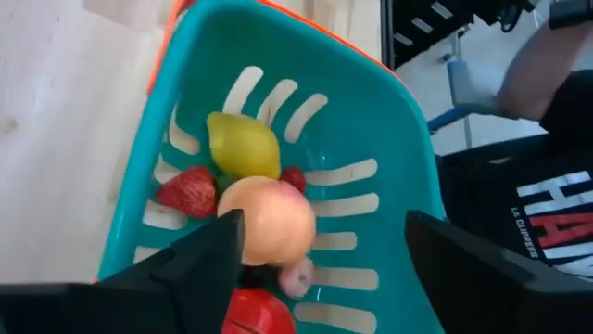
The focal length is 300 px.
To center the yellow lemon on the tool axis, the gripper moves five centimetres to the left and one centimetre up.
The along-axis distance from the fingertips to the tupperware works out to eleven centimetres.
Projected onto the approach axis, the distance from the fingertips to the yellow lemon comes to nine centimetres.
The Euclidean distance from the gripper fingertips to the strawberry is eleven centimetres.
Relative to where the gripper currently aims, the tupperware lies five centimetres to the right and zero centimetres up.
